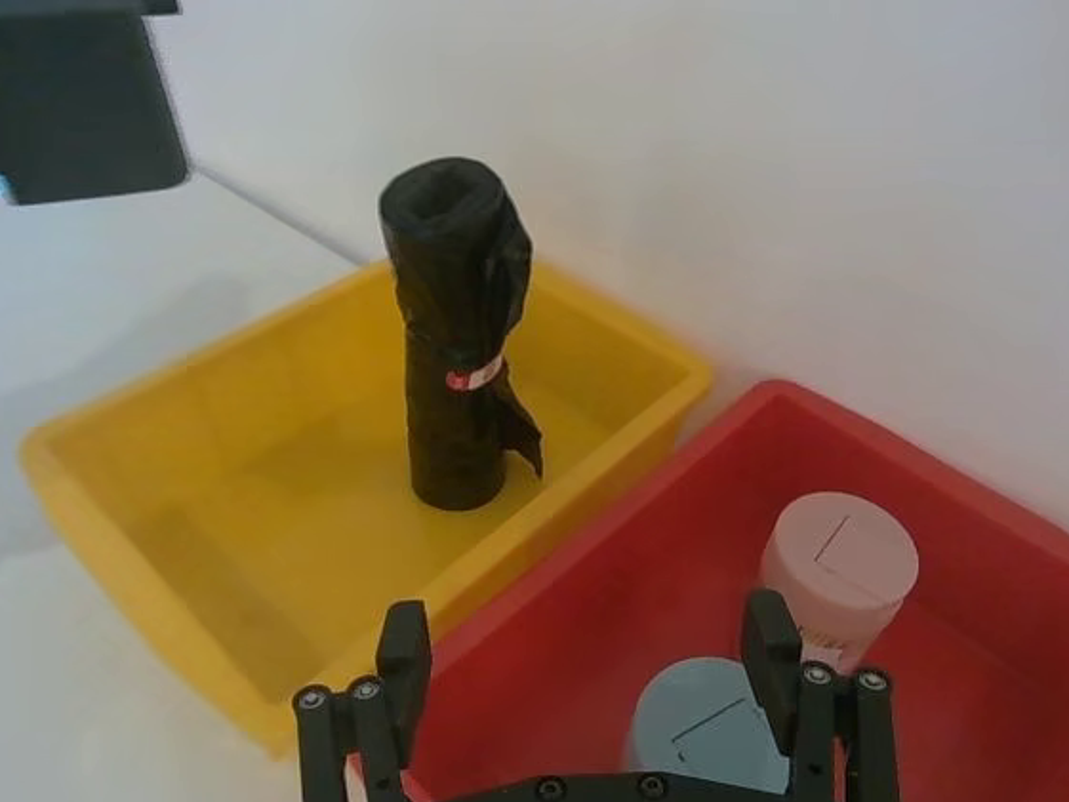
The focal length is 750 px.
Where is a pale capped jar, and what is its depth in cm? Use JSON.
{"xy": [839, 562], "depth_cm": 25.3}
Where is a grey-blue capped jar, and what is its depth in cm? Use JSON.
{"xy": [705, 724], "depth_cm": 21.1}
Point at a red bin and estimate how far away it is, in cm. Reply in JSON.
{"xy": [1012, 570], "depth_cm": 29.1}
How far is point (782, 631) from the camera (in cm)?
16.2
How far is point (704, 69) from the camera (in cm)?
29.2
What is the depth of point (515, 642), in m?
0.26
